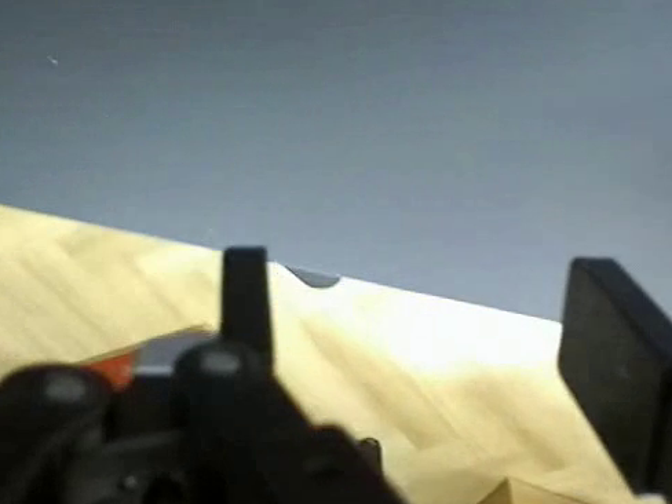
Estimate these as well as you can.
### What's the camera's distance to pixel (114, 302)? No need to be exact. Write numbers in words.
One hundred seventy-eight centimetres

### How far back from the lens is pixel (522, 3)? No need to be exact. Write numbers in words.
Fifty-six centimetres

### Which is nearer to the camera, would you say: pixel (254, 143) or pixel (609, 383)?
Pixel (609, 383)

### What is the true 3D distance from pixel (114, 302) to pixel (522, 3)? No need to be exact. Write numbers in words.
One hundred thirty-four centimetres

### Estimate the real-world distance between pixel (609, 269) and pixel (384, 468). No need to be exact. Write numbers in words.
Two hundred centimetres

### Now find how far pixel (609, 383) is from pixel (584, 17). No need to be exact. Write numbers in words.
Forty-five centimetres

